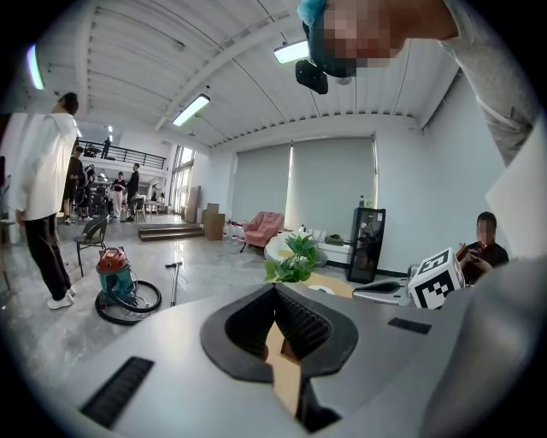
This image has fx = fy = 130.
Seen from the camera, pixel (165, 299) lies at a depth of 86.9 centimetres.
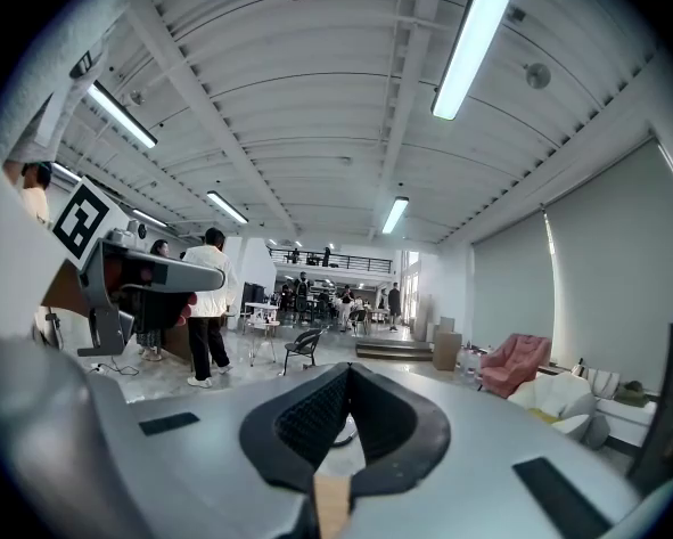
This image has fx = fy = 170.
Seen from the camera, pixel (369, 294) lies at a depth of 509.8 centimetres.
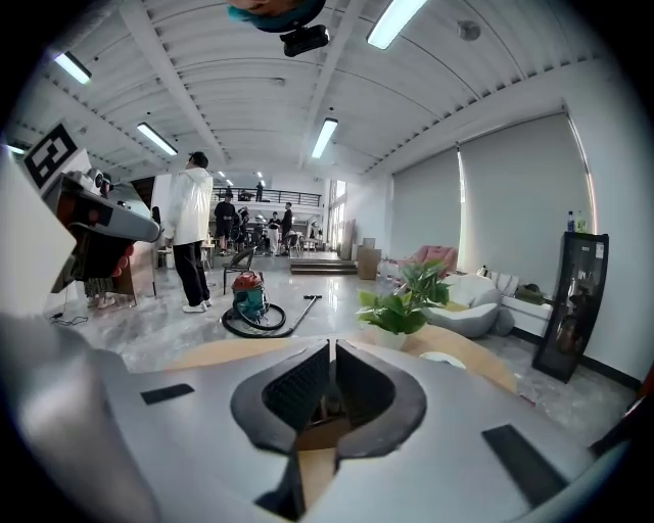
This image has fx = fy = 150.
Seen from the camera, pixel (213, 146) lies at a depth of 227.5 centimetres.
